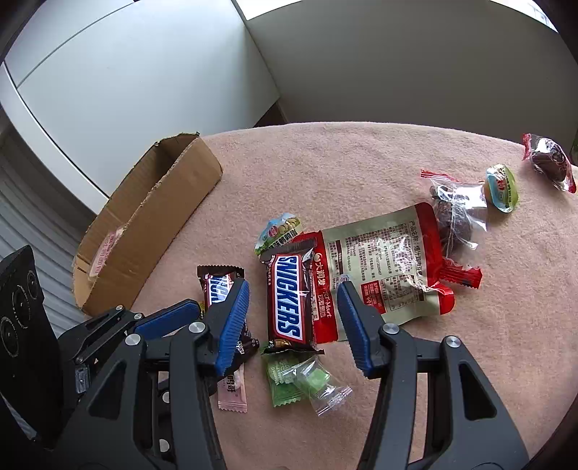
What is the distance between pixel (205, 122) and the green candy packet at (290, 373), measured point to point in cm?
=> about 54.8 centimeters
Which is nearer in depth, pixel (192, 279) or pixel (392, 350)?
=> pixel (392, 350)
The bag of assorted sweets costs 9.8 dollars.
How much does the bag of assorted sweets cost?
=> The bag of assorted sweets costs 9.8 dollars.
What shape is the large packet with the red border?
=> It is roughly rectangular.
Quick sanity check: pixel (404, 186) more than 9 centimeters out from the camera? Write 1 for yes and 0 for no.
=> 1
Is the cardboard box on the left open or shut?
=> Open
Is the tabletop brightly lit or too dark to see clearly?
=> The tabletop is brightly and evenly lit, so it can be seen clearly.
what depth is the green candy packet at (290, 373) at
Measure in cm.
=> about 11.4 centimeters
